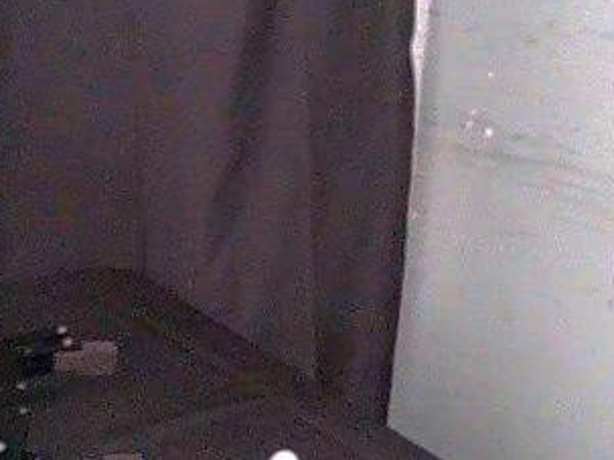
Input: What's the z-distance of the surface at [517, 73] from the camera?
Output: Around 84.4 cm.
Input: How much distance lies between the surface at [469, 1] and the surface at [213, 209], point to point?
Output: I get 36.2 cm.
Input: Camera-to-surface at [225, 250] range?
Output: About 95.0 cm.
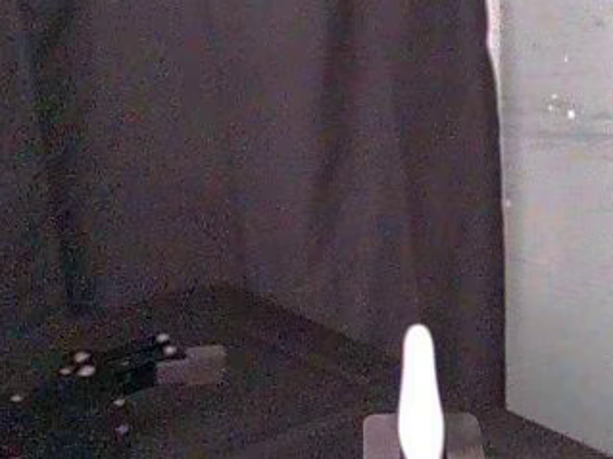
Input: What's the z-distance of the surface at [264, 48] from the camera?
Output: Around 82.2 cm.
Input: How much distance lies between the surface at [308, 377] and the surface at [264, 48], point to point?
Output: I get 36.6 cm.
Input: Camera-to-surface at [49, 329] range?
Output: About 80.4 cm.
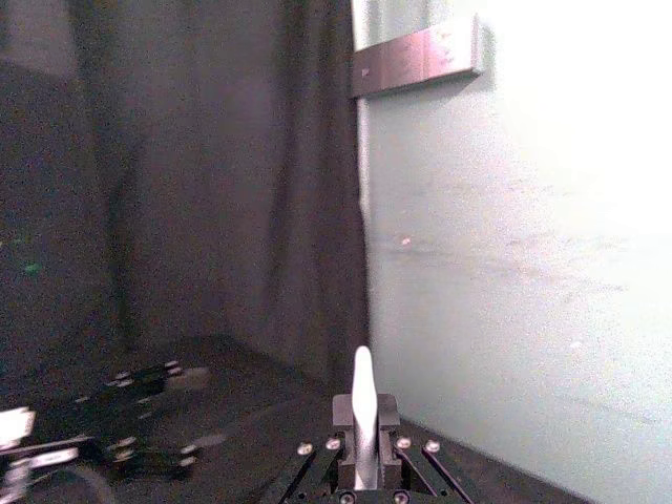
Input: What's the z-distance of the surface at [491, 204] from the camera?
Output: Around 71.8 cm.
Input: How much distance lies between the surface at [231, 420] and the surface at [644, 382], point to point?
Output: I get 58.4 cm.
Input: Camera-to-surface at [547, 426] range?
Output: About 69.7 cm.
